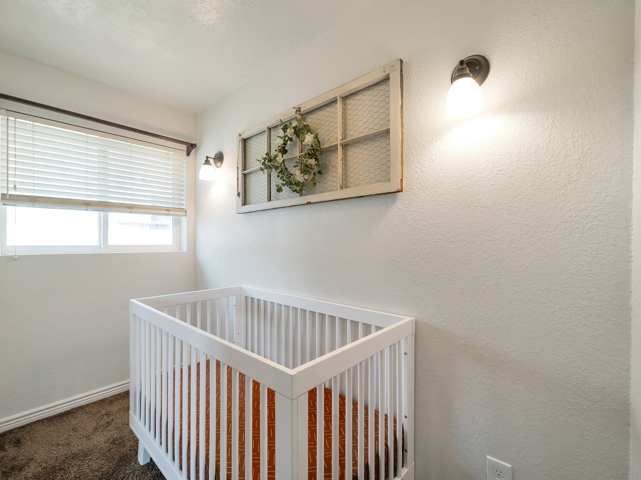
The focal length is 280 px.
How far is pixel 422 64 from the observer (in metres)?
1.26

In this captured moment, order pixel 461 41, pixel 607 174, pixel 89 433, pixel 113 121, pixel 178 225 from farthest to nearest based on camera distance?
pixel 178 225
pixel 113 121
pixel 89 433
pixel 461 41
pixel 607 174

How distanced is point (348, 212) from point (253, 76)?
1315mm

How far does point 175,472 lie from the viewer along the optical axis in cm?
115

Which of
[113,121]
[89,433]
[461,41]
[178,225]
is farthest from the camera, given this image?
[178,225]

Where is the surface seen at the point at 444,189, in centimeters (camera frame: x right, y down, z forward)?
(51, -21, 121)

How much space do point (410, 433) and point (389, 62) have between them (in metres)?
1.69

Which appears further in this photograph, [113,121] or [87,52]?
[113,121]

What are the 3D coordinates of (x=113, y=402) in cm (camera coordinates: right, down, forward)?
(-151, 119, 200)

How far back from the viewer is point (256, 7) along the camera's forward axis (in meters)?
1.42

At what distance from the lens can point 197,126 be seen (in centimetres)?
258

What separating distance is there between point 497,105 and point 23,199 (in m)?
2.66

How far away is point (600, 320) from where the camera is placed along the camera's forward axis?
909 millimetres

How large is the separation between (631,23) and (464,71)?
1.42ft

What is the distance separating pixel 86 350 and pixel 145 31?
215cm

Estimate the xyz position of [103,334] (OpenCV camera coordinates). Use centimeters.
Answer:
(-164, 72, 207)

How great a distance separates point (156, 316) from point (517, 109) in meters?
1.70

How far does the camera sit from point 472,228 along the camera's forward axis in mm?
1144

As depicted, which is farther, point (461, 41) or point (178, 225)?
point (178, 225)

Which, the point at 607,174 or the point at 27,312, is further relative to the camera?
the point at 27,312

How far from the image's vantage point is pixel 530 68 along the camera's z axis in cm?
102

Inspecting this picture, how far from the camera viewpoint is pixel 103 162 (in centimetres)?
210

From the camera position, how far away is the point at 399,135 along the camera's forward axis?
1287 mm
